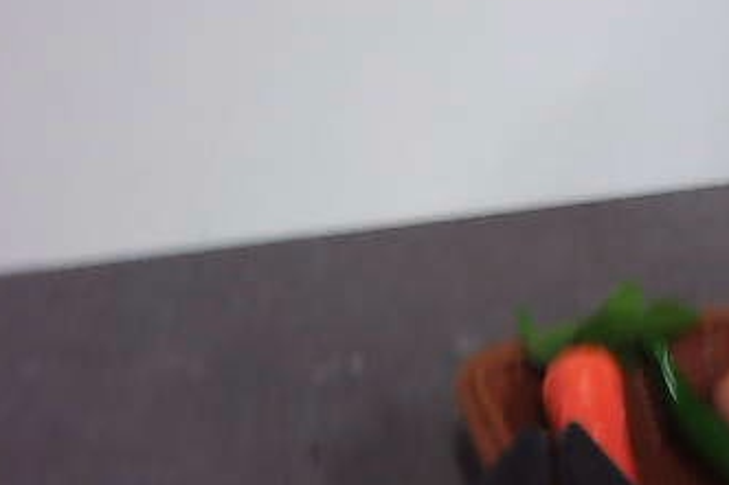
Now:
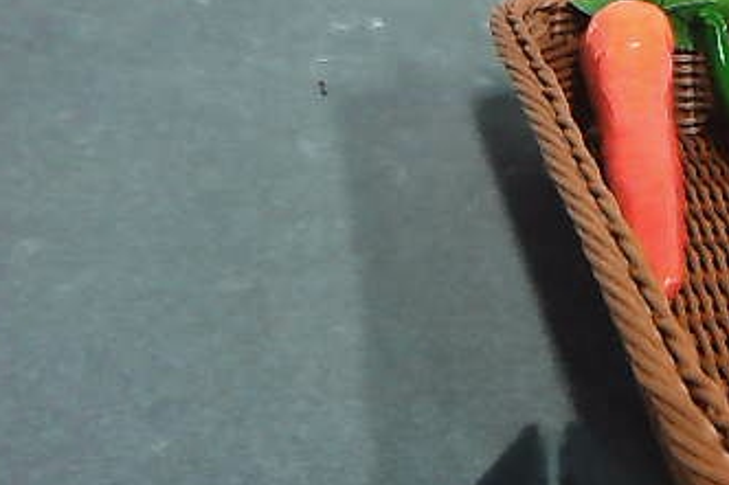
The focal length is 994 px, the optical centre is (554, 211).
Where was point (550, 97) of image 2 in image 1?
hidden
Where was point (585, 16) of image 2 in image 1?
[540, 366]
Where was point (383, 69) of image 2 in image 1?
[367, 418]
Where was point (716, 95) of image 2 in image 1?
[668, 416]
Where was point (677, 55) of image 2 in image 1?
[628, 389]
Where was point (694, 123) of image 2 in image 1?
[656, 437]
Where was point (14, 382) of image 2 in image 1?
out of view
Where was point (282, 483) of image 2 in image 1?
out of view
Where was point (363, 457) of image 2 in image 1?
out of view
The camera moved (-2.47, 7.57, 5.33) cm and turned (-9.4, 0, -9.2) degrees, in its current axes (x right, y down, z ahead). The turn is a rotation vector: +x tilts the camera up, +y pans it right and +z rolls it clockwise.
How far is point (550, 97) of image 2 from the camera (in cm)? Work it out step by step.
In image 1: hidden, so can't triangulate
Depth: about 34.2 cm
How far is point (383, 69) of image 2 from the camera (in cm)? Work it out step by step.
In image 1: (367, 418)
Lens distortion: small
Corrected for the turn = (367, 418) rotated by (9.4, 0, 9.2) degrees = (353, 221)
Parallax in y = 221 - 69 = 152 px
Pixels from centre = 221 - 211 = 10 px
Depth = (focal length * move down - pixels from centre * move ahead) / parallax = (994 * 7.57 - 10 * 5.33) / 152 = (7524.58 - 53.3) / 152 = 7471.28 / 152 = 49.2 cm
